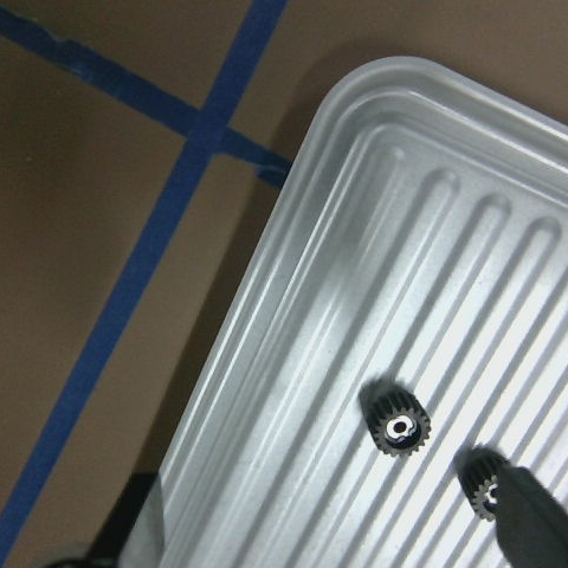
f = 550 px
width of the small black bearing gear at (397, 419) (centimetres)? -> 2 cm
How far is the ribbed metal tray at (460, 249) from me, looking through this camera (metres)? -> 0.19 m
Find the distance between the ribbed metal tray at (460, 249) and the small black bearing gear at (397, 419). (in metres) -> 0.07 m
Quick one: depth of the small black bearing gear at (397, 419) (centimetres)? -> 20 cm
